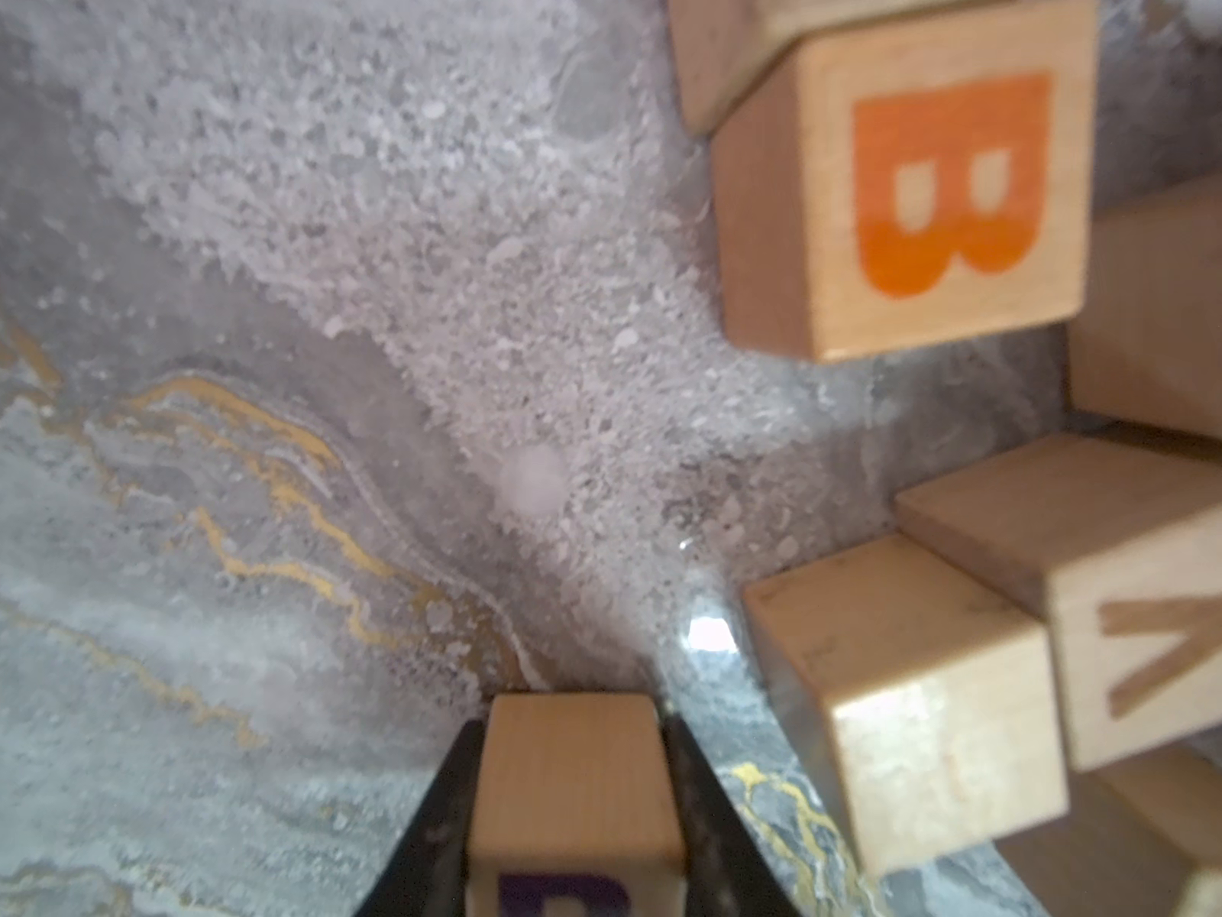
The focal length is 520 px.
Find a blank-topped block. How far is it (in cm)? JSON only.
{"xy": [573, 829], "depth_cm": 6.8}
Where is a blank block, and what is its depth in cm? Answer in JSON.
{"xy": [1169, 842], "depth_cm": 7.9}
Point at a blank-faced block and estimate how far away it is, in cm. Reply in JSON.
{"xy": [904, 663], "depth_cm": 6.5}
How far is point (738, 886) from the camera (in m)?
0.06
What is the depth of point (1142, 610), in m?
0.06
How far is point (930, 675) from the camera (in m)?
0.06
